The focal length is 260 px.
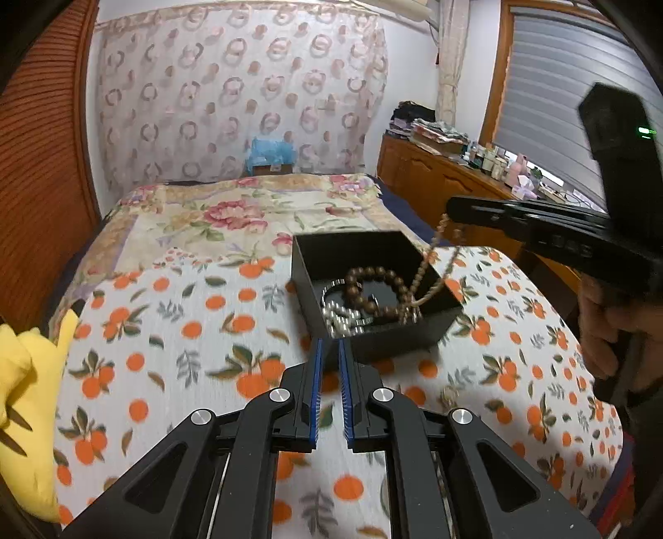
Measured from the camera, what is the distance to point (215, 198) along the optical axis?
1065 millimetres

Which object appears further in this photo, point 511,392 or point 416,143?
point 416,143

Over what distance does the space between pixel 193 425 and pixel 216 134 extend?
203.8cm

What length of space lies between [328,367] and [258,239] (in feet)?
2.344

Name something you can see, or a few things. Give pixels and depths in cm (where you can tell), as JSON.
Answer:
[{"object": "cluttered wooden dresser", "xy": [448, 183], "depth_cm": 146.9}, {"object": "brown bead bracelet", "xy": [375, 276]}, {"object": "cloth", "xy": [207, 332], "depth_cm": 21.6}, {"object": "open black box", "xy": [419, 332], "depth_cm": 20.2}]

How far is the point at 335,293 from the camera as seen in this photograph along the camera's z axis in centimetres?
26.9

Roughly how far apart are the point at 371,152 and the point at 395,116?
1.372 ft

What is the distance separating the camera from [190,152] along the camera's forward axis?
1530mm

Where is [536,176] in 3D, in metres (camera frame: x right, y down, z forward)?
(1.281, -0.661, 1.098)

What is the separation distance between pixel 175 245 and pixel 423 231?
3.260ft

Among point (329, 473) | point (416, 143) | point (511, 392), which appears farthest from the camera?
point (416, 143)

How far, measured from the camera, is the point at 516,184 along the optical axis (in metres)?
1.112

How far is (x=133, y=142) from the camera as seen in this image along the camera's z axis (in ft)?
4.125

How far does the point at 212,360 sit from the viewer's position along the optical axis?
196mm

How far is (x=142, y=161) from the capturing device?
1.384 m

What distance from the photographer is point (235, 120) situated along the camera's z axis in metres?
1.521

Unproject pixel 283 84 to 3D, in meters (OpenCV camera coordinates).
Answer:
(-0.357, -1.477, 1.466)

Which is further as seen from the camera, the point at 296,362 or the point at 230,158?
the point at 230,158
